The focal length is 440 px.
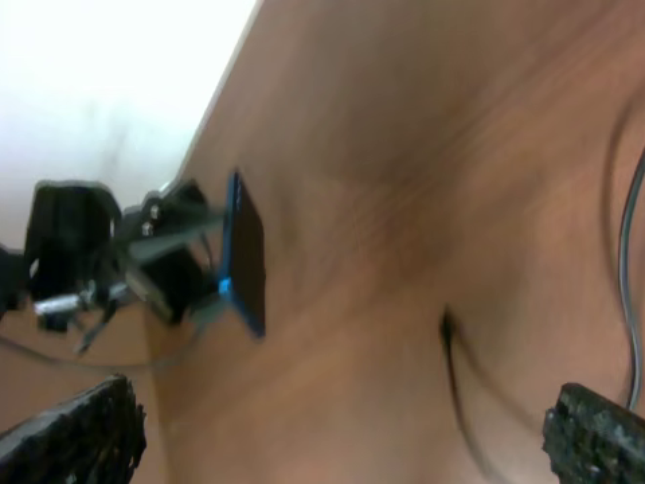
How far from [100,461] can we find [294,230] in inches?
17.77

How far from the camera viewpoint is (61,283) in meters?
0.401

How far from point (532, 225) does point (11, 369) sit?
1023 mm

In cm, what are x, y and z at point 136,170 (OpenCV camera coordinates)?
(-35.8, -13.9, 86.3)

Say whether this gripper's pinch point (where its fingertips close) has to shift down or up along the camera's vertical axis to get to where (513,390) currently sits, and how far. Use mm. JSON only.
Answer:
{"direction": "down", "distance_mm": 70}

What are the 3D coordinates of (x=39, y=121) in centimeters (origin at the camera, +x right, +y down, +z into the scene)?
(-44.2, -18.9, 70.6)

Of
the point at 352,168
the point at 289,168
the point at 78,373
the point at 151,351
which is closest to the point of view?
the point at 352,168

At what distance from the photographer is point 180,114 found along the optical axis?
775 mm

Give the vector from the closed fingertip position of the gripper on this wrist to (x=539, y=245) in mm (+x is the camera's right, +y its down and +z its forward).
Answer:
(141, -32, 190)

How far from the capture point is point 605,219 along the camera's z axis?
0.824ft

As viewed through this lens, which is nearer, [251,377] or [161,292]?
[161,292]

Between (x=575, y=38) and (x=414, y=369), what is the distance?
0.902 ft

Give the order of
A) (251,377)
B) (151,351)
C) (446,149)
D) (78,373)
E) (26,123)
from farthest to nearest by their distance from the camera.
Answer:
(151,351)
(78,373)
(26,123)
(251,377)
(446,149)

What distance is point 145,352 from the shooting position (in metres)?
1.050

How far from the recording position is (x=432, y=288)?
35.9 centimetres

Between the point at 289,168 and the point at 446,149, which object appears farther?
the point at 289,168

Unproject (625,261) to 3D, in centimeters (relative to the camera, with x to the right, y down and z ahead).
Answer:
(17.7, 1.1, 24.2)

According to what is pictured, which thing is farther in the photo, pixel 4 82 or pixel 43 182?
pixel 43 182

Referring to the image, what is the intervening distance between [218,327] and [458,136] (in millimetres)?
520

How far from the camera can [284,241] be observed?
55.0 cm

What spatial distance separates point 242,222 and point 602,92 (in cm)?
28.2

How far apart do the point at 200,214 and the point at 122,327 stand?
32.19 inches

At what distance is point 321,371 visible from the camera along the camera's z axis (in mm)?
484

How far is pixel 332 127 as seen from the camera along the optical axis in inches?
18.66

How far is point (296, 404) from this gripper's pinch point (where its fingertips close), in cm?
46.3

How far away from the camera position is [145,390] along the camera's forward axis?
3.295 ft

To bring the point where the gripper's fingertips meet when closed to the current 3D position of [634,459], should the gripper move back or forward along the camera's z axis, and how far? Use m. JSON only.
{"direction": "back", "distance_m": 0.029}
